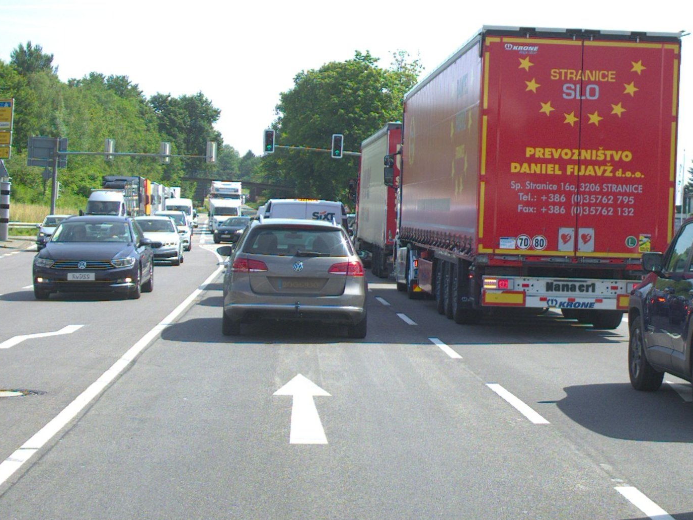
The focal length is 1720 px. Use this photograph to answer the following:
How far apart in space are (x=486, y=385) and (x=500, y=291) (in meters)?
6.96

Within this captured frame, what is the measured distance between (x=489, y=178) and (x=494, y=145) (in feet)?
1.95

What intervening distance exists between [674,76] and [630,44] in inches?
27.3

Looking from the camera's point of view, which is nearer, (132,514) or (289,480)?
(132,514)

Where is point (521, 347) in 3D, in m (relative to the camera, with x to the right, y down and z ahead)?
(2.04, 1.01, 20.13)

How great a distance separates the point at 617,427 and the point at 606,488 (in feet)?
8.85

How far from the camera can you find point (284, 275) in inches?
802

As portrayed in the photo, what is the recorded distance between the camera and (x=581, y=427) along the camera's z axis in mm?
12471

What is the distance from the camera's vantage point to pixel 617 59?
21974 millimetres

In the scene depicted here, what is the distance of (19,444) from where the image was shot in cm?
1115

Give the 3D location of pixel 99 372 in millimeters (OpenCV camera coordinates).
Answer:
(-2294, 1033, 16028)

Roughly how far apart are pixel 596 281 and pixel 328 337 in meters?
3.86

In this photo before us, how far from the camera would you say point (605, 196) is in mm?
22047

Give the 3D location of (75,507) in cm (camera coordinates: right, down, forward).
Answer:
(-140, 127, 893)

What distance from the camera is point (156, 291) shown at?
30.8m

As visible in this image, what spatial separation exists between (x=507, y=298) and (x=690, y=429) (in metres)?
9.80

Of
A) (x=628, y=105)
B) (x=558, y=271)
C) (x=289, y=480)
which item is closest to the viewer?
(x=289, y=480)

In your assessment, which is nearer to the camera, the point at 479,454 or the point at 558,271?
the point at 479,454

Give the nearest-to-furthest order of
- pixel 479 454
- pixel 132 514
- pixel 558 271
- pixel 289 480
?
pixel 132 514 < pixel 289 480 < pixel 479 454 < pixel 558 271

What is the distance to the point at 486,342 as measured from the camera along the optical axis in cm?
2061

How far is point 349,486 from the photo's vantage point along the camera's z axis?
9.65 metres

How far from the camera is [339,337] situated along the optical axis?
2083 cm

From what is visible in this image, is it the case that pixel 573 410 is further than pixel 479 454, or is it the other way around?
pixel 573 410
